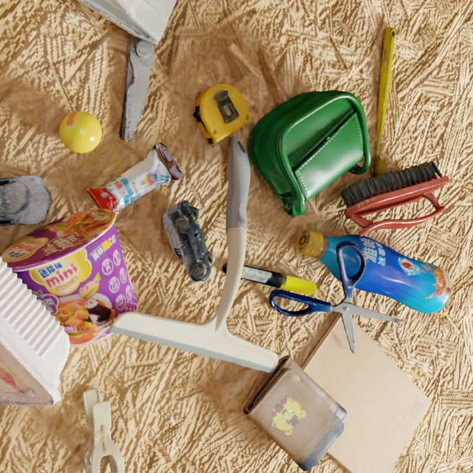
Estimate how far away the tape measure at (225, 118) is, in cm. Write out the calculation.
Edge pixels: (198, 125), (243, 96)
True size across the line of sight ≈ 5.8 cm
Size in the image = √((243 − 198)² + (125 − 96)²) = 54 px
Focal length ≈ 600 px
Depth = focal length × true size ÷ size in the image = 600 × 5.8 ÷ 54 = 64.4 cm
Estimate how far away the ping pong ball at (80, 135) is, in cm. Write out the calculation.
Edge pixels: (58, 132), (102, 132)
True size across the line of sight ≈ 4.2 cm
Size in the image = 102 − 58 = 44 px
Depth = focal length × true size ÷ size in the image = 600 × 4.2 ÷ 44 = 57.3 cm
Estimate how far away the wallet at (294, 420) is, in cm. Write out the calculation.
Edge pixels: (265, 381), (332, 445)
True size across the line of sight ≈ 11.0 cm
Size in the image = √((332 − 265)² + (445 − 381)²) = 93 px
Depth = focal length × true size ÷ size in the image = 600 × 11.0 ÷ 93 = 71.0 cm
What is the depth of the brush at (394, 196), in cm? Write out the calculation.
Edge pixels: (345, 204), (449, 178)
True size across the line of sight ≈ 13.2 cm
Size in the image = √((449 − 345)² + (204 − 178)²) = 107 px
Depth = focal length × true size ÷ size in the image = 600 × 13.2 ÷ 107 = 74.0 cm
